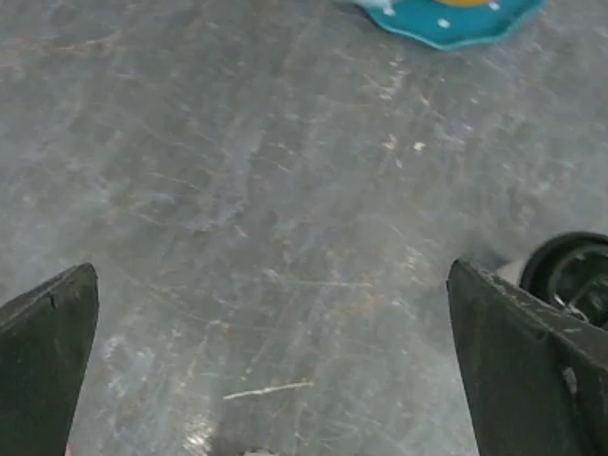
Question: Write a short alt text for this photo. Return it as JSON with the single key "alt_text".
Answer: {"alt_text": "Two dark gripper fingers above a mottled grey surface, with part of a wavy-edged dish at the top and a dark round object at the right."}

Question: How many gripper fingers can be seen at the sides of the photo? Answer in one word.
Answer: Two

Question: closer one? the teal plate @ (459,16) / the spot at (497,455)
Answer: The spot at (497,455).

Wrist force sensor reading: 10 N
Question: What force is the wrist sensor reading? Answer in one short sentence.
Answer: The wrist force sensor reads 10 N.

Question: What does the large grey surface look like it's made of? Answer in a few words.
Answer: Stone or a stone-look material

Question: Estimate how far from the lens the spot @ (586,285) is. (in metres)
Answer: 0.390 meters.

